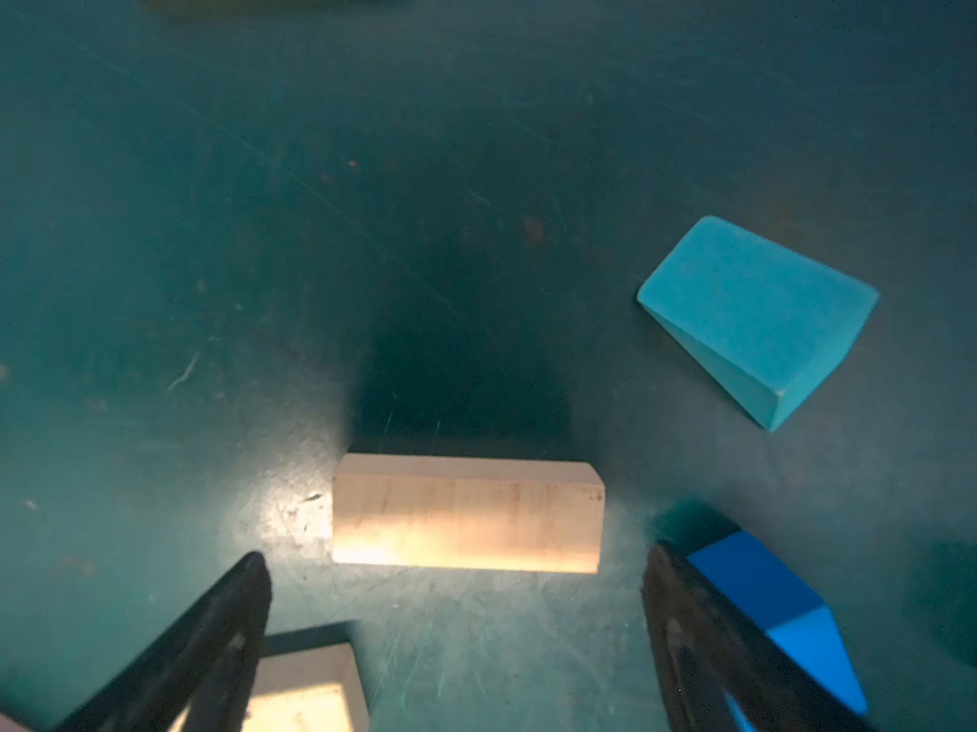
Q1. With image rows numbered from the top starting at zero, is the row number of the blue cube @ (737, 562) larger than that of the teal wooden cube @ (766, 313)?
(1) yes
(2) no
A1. (1) yes

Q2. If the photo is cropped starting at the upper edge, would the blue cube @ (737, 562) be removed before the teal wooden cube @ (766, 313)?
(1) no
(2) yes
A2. (1) no

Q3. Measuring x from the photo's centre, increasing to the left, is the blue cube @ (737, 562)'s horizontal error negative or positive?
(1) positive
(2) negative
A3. (2) negative

